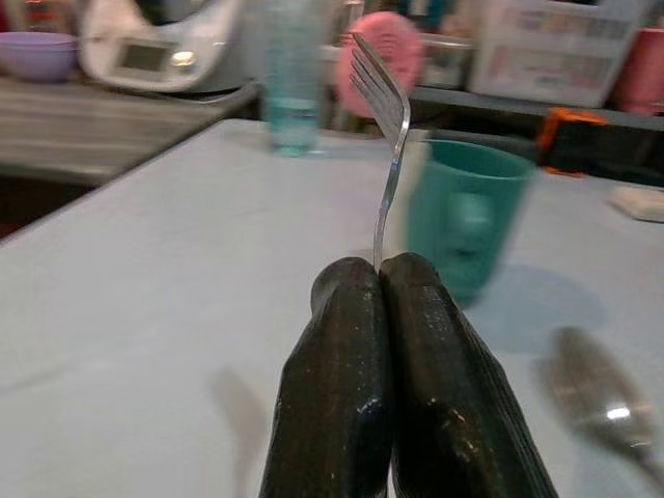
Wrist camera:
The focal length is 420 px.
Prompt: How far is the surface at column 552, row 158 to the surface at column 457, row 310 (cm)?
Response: 67.0 centimetres

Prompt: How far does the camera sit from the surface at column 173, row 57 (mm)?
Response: 791 millimetres

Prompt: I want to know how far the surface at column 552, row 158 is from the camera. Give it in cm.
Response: 64.8 centimetres

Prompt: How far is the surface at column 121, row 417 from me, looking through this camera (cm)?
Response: 17.9 centimetres

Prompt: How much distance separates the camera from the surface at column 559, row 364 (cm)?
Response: 24.3 centimetres

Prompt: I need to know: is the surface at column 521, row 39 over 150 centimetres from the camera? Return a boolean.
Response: False

